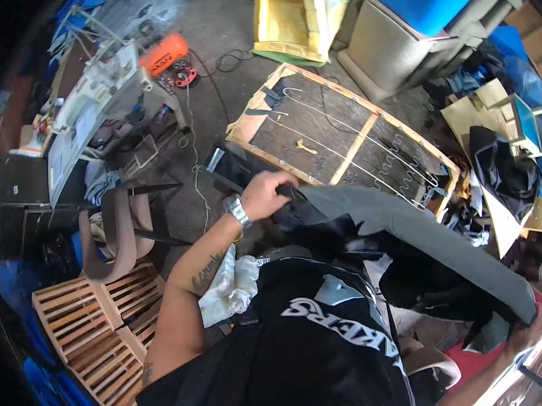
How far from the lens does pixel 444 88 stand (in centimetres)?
111.9

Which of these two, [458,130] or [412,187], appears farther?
[412,187]

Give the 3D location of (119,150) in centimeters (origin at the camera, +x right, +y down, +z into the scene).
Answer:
(-134.2, -46.4, 142.2)

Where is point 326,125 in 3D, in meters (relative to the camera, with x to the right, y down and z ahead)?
(0.366, -0.531, 1.300)

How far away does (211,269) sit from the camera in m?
0.357

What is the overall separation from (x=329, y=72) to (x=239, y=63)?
738mm

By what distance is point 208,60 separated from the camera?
1.486 metres

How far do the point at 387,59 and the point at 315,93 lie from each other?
0.611 meters

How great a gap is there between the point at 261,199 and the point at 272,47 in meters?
1.503

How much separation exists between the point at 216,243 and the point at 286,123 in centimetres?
116.5

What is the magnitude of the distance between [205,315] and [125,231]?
0.605m

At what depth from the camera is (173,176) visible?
1.451 meters

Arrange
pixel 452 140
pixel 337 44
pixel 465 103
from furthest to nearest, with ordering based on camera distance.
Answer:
pixel 337 44 > pixel 452 140 > pixel 465 103

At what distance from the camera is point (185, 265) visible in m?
0.339

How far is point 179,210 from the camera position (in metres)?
1.459

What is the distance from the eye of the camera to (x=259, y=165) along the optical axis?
102.4 centimetres

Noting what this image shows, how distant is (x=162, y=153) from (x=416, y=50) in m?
1.873

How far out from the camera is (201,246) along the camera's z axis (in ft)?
1.177

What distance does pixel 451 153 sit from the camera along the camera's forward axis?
3.468ft

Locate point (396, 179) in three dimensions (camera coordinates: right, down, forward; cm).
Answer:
(83.1, -16.4, 120.7)

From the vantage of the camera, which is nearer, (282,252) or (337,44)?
(282,252)

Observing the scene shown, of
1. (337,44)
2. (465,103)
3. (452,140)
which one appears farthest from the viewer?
(337,44)
